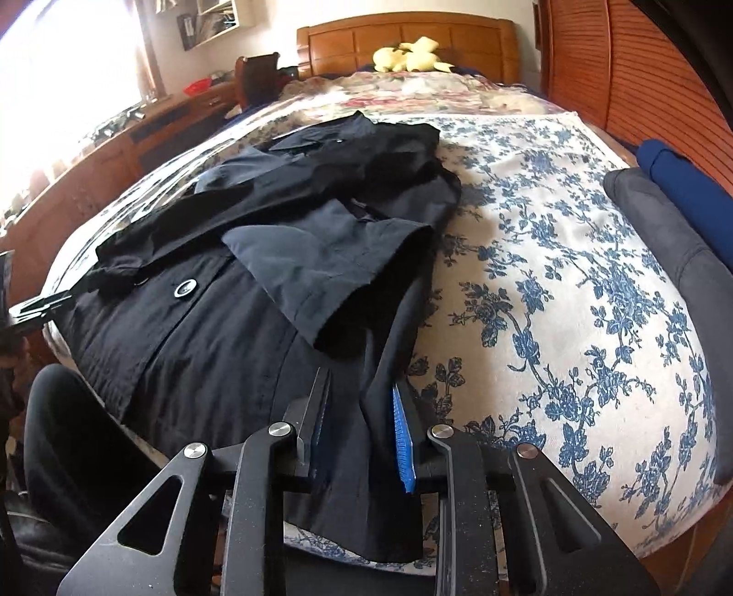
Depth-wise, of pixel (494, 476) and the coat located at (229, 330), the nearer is pixel (494, 476).
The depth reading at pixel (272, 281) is 18.5 cm.
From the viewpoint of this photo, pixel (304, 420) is 8.3 cm away.
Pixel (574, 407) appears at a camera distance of 11.4 cm.
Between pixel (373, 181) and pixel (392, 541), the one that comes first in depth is pixel (392, 541).
